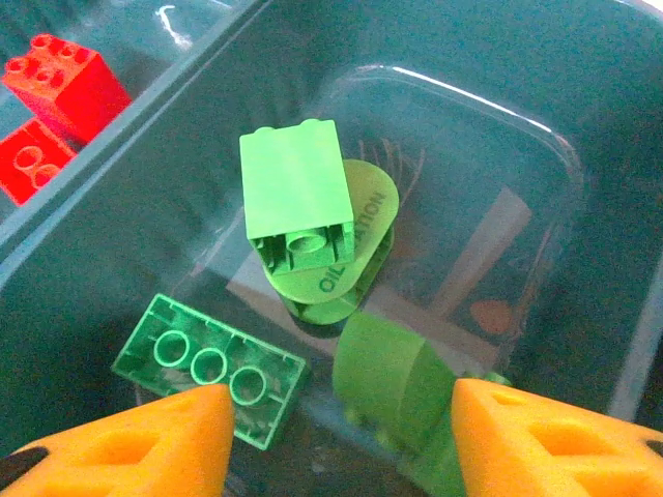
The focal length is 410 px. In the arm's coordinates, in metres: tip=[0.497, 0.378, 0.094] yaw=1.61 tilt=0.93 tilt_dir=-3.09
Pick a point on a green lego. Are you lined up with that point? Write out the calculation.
Green lego: at (178, 349)
Where the gripper would land, going straight down: (344, 423)
Offset right in the picture ≈ -0.062 m
Offset up in the picture ≈ 0.027 m
Picture right, in the arm's axes = (cos(yaw), sin(yaw)) = (cos(1.61), sin(1.61)) = (-0.039, 0.999)
Picture up, in the arm's axes = (-sin(yaw), cos(yaw)) = (-0.999, -0.039)
Move = offset right × picture right + offset up × picture up = -0.062 × (-0.039, 0.999) + 0.027 × (-0.999, -0.039) = (-0.025, -0.063) m
New position = tip + move = (0.497, 0.378) + (-0.025, -0.063) = (0.472, 0.315) m
Distance to move = √((-0.025)² + (-0.063)²) = 0.068 m
Lined up (within 0.02 m)? 0.068 ≥ 0.02, so no
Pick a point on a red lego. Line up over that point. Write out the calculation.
Red lego: at (63, 80)
Where the gripper would land, going straight down: (344, 423)
Offset right in the picture ≈ -0.122 m
Offset up in the picture ≈ 0.142 m
Picture right, in the arm's axes = (cos(yaw), sin(yaw)) = (cos(1.61), sin(1.61)) = (-0.039, 0.999)
Picture up, in the arm's axes = (-sin(yaw), cos(yaw)) = (-0.999, -0.039)
Move = offset right × picture right + offset up × picture up = -0.122 × (-0.039, 0.999) + 0.142 × (-0.999, -0.039) = (-0.137, -0.127) m
New position = tip + move = (0.497, 0.378) + (-0.137, -0.127) = (0.360, 0.251) m
Distance to move = √((-0.137)² + (-0.127)²) = 0.187 m
Lined up before the move (within 0.02 m)? 0.187 ≥ 0.02, so no
